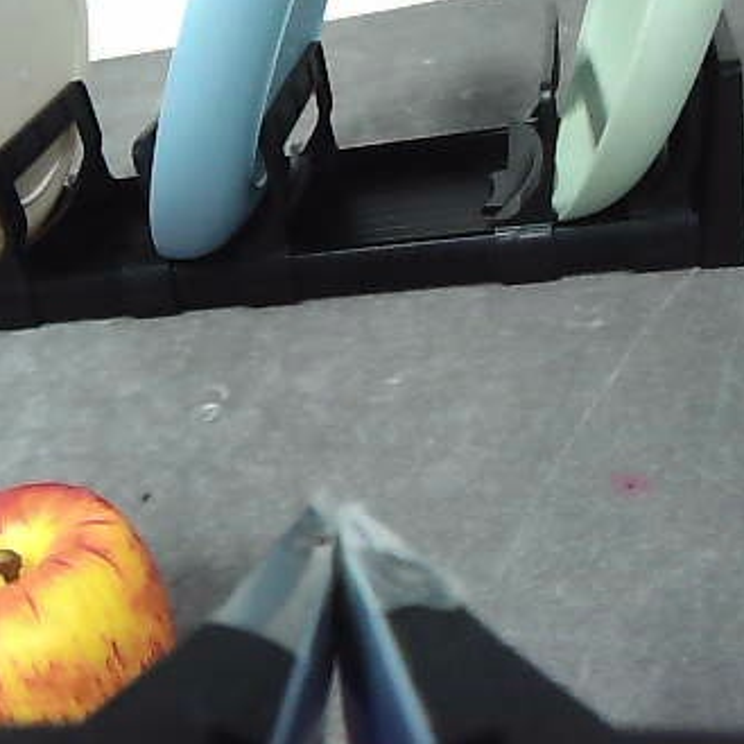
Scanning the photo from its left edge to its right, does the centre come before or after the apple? after
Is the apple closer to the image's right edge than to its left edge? no
